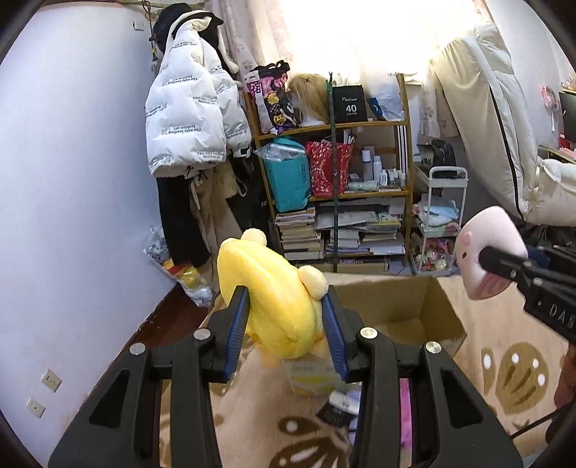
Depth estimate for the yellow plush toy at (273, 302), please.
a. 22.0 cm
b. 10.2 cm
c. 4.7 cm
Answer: b
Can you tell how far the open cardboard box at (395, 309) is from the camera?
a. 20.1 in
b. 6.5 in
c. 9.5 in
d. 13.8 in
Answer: d
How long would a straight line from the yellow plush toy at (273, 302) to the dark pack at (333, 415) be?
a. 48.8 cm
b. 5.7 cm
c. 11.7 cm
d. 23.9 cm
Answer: d
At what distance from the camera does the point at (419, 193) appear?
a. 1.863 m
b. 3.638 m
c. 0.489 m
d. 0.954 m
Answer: d
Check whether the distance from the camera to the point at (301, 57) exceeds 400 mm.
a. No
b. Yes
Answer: b
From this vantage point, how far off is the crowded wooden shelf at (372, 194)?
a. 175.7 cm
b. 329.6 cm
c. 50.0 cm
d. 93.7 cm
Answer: d
